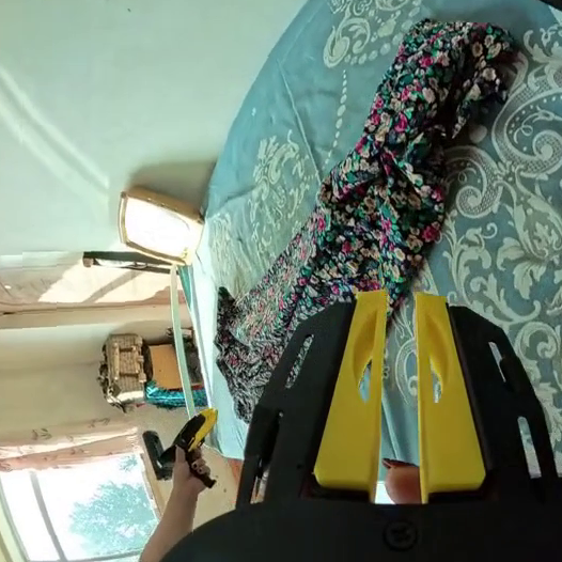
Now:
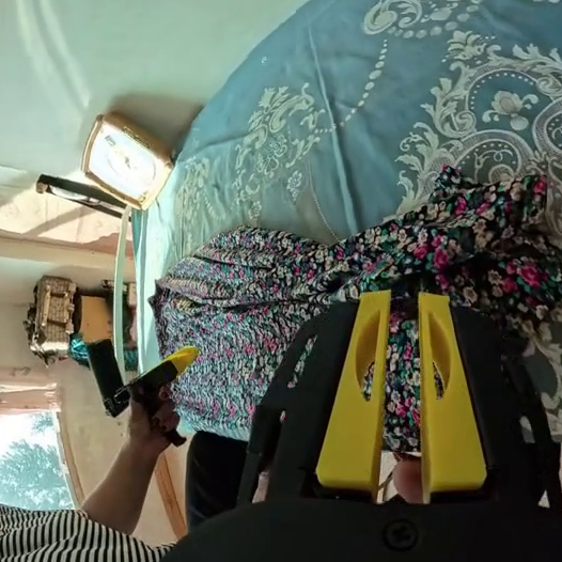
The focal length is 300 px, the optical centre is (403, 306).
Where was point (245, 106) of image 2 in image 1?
[247, 159]
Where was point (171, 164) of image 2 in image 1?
[201, 220]
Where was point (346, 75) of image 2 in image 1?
[319, 115]
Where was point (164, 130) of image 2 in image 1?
[186, 192]
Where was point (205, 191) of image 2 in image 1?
[232, 245]
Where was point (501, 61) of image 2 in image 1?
hidden
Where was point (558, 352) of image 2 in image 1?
[549, 391]
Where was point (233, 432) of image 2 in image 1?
hidden
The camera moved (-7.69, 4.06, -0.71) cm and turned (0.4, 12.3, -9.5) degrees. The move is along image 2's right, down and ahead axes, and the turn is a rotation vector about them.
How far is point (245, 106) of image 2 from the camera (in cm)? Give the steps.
In image 1: (247, 159)
Lens distortion: too large to triangulate
Depth by eye ≈ 55.2 cm
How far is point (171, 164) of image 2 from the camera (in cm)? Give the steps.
In image 1: (201, 220)
Lens distortion: too large to triangulate
Depth by eye ≈ 77.7 cm
